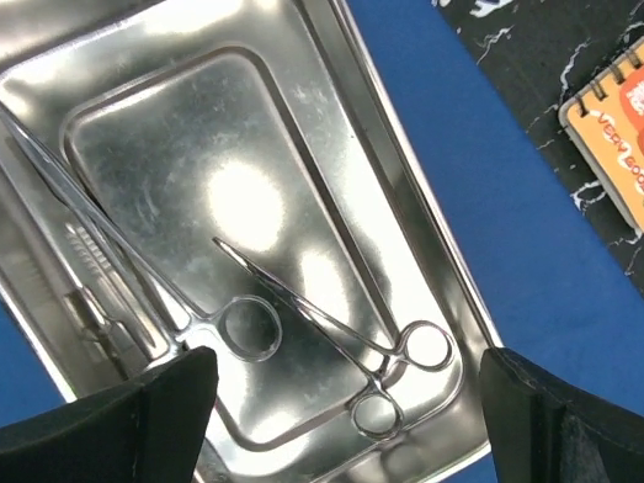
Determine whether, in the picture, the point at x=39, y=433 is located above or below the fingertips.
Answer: Below.
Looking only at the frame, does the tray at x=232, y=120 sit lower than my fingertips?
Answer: No.
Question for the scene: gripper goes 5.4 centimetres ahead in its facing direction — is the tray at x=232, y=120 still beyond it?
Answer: Yes.
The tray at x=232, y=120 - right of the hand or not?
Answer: No.
